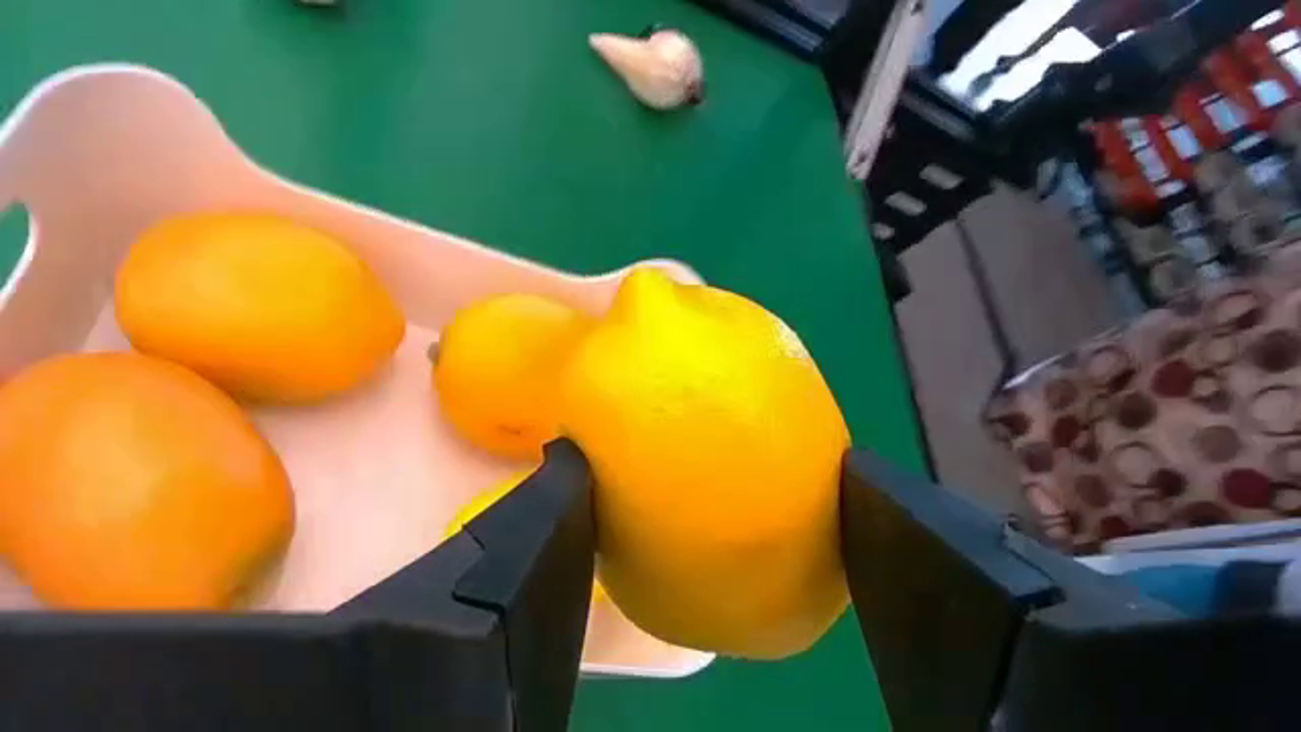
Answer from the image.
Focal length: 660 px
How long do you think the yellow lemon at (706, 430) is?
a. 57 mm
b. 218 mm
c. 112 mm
a
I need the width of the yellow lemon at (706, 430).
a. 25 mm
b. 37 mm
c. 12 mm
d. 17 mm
b
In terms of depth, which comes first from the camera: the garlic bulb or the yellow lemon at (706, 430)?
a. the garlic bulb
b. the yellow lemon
b
